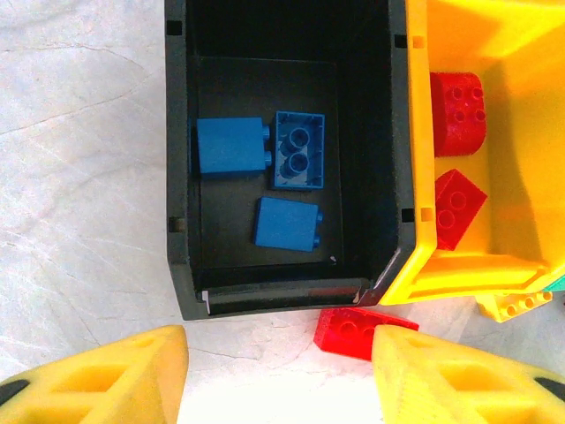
(1) Getting the black bin at (176, 176) to the yellow-orange bin at (419, 106) means moving it which way on screen, right or left?
Solution: right
(2) The black bin at (176, 176) is fixed in place; which horizontal direction should the stray red brick at (361, 331) be shifted to reach it?
Solution: left
(3) The stray red brick at (361, 331) is staying where it is; to get the black bin at (176, 176) there, must it go farther from the camera or closer to it?
Solution: farther
(4) If the robot picked up the yellow-orange bin at (419, 106), which way would it have to carry it in the image to reach the stray red brick at (361, 331), down or up?
Solution: down
(5) Gripper should avoid the black bin at (176, 176). Up or down in the image?
Solution: down
(6) Does a forward move of 0.046 m take the gripper's fingertips past the yellow-orange bin at (419, 106)? Write 1 for yes and 0 for no.
Solution: 0
